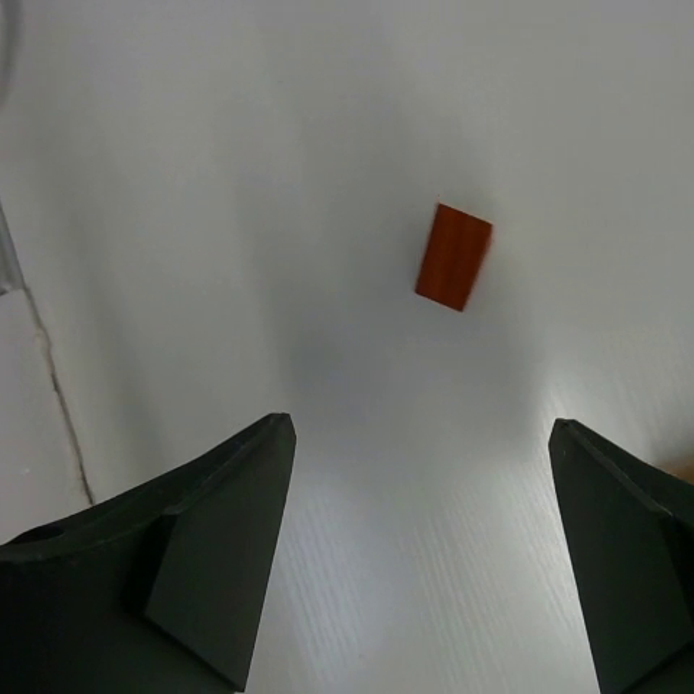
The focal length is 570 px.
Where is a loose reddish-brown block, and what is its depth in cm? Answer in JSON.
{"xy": [454, 256], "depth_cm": 29.0}
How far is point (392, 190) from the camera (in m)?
0.317
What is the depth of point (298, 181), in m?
0.323
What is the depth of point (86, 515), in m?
0.086
